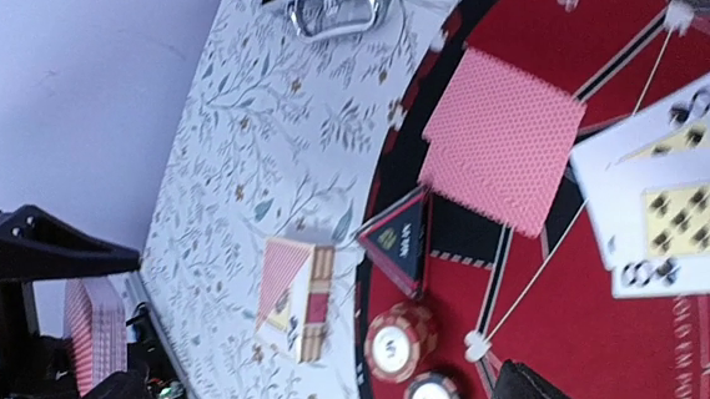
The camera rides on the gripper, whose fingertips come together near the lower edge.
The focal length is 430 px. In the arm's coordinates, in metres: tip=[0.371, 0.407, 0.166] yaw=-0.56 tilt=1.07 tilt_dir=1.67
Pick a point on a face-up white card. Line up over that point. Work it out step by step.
Face-up white card: pixel (661, 212)
Where the gripper would land: (534, 340)
Error right in the image: about 0.074 m
Error up in the image: about 0.049 m
Image right, in the arm's axes = (cos(yaw), sin(yaw)) = (cos(-0.56), sin(-0.56)) = (0.847, -0.531)
Image up, in the arm's axes = (-sin(yaw), cos(yaw)) = (0.531, 0.847)
Move = error right * image right + error up * image up = 0.074 * (0.847, -0.531) + 0.049 * (0.531, 0.847) = (0.089, 0.002) m
Target = tip + move = (0.371, 0.407) + (0.089, 0.002) = (0.460, 0.409) m
Distance to move = sqrt(0.089^2 + 0.002^2) = 0.089 m
Lined up already (within 0.02 m)? 0.089 >= 0.02, so no
